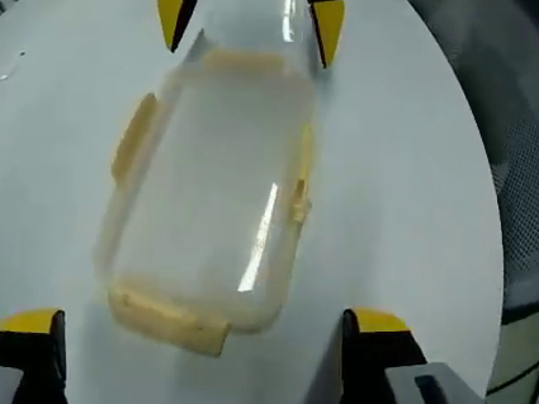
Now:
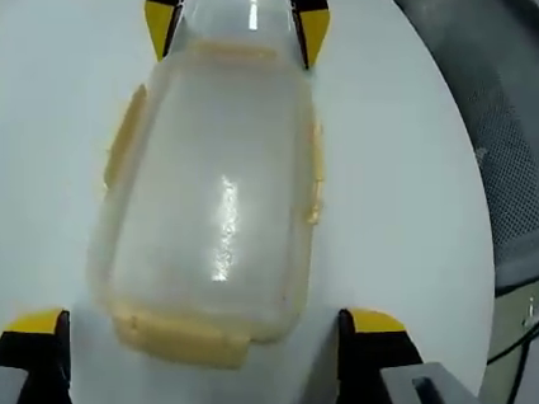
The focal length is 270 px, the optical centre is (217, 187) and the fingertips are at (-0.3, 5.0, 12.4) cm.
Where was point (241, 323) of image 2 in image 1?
[223, 310]
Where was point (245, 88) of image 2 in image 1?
[253, 94]
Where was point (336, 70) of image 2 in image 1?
[352, 75]
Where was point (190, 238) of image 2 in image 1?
[188, 232]
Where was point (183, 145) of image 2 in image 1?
[189, 148]
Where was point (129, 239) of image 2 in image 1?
[133, 230]
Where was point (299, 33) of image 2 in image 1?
[316, 31]
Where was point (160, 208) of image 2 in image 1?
[163, 205]
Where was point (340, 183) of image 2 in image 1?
[347, 189]
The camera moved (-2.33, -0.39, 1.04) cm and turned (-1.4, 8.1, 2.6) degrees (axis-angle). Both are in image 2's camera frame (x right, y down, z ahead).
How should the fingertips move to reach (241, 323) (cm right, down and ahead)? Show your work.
Same point in image 1: (223, 310)
Lens distortion: significant, but it mostly cancels in the depth
With the camera's turn undone = (223, 310) rotated by (1.4, -8.1, -2.6) degrees = (190, 303)
Disparity in x = 190 - 241 = -51 px
Pixels from centre = 190 - 217 = -27 px
Depth = (focal length · move right - pixels from centre · move ahead) / disparity = (270 · (-2.33) - (-27) · 1.04) / (-51) = (-629.1 - (-28.08)) / (-51) = -601.02 / (-51) = 11.8 cm
Right of the camera ≈ 1.2 cm
Down from the camera ≈ 6.5 cm
From the fingertips = (right, down, depth) - fingertips = (1.2, 6.5, 11.8) - (-0.3, 5.0, 12.4) = (1.5, 1.5, -0.6) cm
If I closed now, would that point be between the fingertips? maybe
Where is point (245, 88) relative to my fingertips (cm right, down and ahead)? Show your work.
Same point in image 1: (253, 94)
Lens distortion: small
With the camera's turn undone = (253, 94) rotated by (1.4, -8.1, -2.6) degrees = (210, 87)
Disparity in x = 210 - 245 = -35 px
Pixels from centre = 210 - 217 = -7 px
Depth = (focal length · move right - pixels from centre · move ahead) / disparity = (270 · (-2.33) - (-7) · 1.04) / (-35) = (-629.1 - (-7.28)) / (-35) = -621.82 / (-35) = 17.8 cm
Right of the camera ≈ 2.0 cm
Down from the camera ≈ -6.9 cm
From the fingertips = (right, down, depth) - fingertips = (2.0, -6.9, 17.8) - (-0.3, 5.0, 12.4) = (2.3, -11.9, 5.4) cm
If I closed now, would that point be between the fingertips? no
